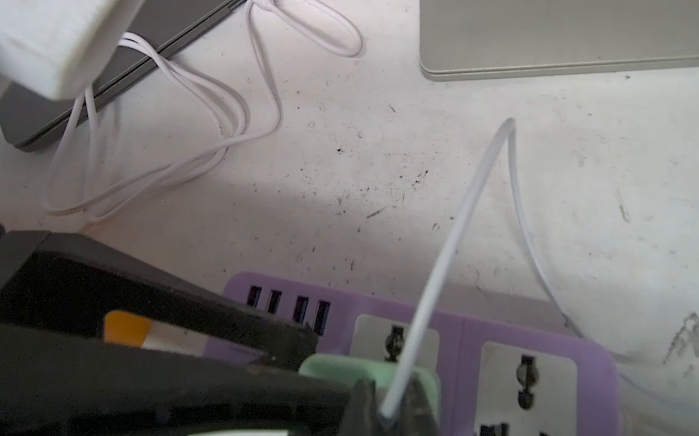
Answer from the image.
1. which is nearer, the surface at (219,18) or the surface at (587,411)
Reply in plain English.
The surface at (587,411), I think.
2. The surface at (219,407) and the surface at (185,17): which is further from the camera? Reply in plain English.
The surface at (185,17) lies farther out.
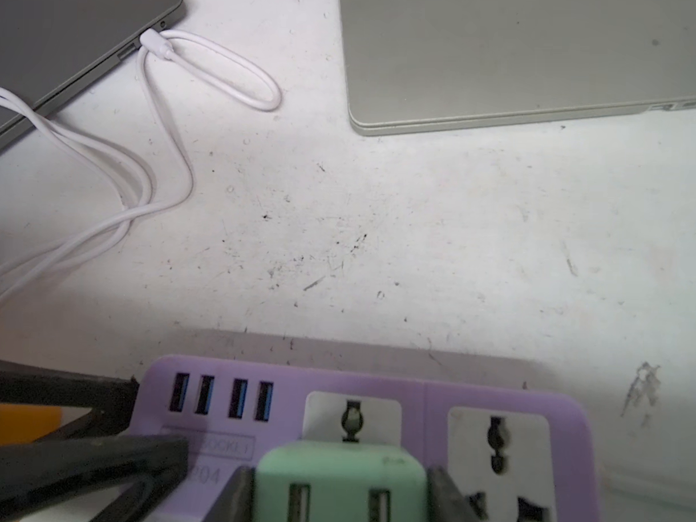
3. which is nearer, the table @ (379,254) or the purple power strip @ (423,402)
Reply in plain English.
The purple power strip, I think.
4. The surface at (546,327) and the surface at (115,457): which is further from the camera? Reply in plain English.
The surface at (546,327) lies farther out.
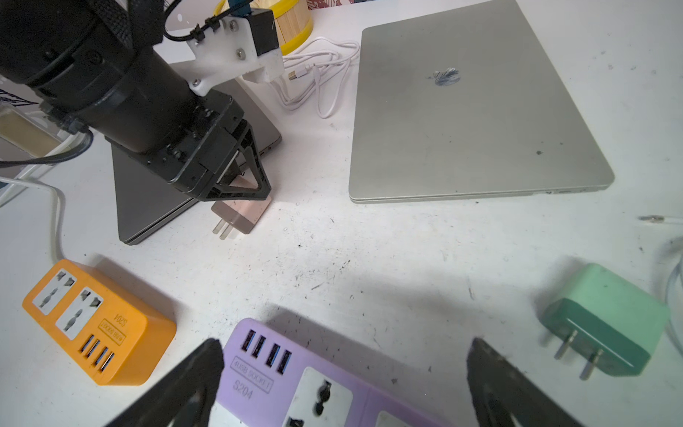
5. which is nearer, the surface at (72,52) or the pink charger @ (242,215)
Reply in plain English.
The surface at (72,52), I think.
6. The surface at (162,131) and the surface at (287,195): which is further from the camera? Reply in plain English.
The surface at (287,195) lies farther out.
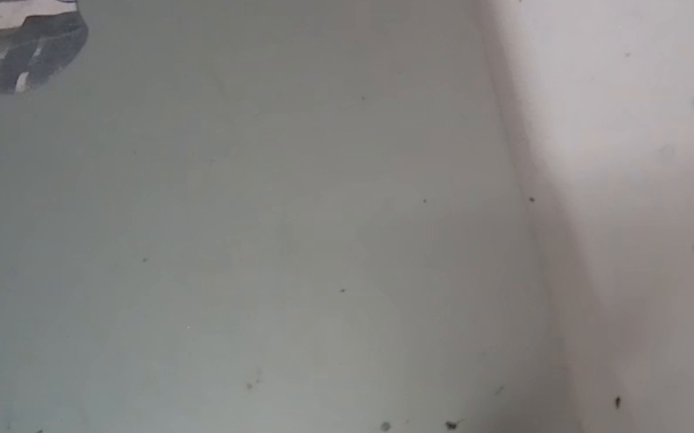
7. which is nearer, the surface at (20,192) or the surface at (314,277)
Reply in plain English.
The surface at (314,277), I think.
